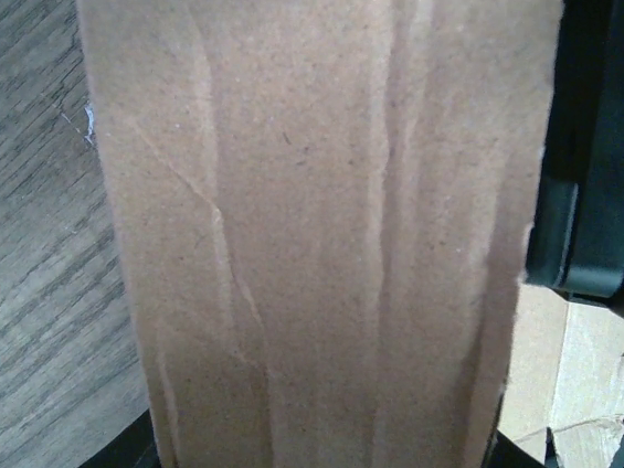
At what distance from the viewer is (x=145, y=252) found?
0.052 m

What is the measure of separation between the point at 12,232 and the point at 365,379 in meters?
0.162

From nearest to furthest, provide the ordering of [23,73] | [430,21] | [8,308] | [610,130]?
[430,21] < [610,130] < [23,73] < [8,308]

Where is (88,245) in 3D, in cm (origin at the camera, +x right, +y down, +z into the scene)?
(-8.7, 0.5, 16.7)

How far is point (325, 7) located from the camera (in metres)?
0.043

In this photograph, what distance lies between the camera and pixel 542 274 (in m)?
0.078

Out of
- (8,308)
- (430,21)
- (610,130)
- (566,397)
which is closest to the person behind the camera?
(430,21)

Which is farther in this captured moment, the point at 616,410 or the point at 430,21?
the point at 616,410

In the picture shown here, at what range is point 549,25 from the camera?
0.040 m

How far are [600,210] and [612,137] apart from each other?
1.2 cm

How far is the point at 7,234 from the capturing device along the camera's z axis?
161 mm

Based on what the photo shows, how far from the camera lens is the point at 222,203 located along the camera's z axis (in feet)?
0.165

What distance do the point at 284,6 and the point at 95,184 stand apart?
0.142 meters

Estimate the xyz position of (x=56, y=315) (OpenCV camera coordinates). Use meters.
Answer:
(-0.103, 0.033, 0.172)

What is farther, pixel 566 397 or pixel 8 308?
pixel 566 397

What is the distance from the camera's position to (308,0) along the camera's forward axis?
43mm

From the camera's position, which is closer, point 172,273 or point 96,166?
point 172,273

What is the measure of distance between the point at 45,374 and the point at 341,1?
0.195 metres

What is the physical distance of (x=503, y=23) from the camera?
41mm

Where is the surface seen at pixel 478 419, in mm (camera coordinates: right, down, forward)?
(21, 23, 53)

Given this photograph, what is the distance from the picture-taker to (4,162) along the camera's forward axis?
15.4 cm

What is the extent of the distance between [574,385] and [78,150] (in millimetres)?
237
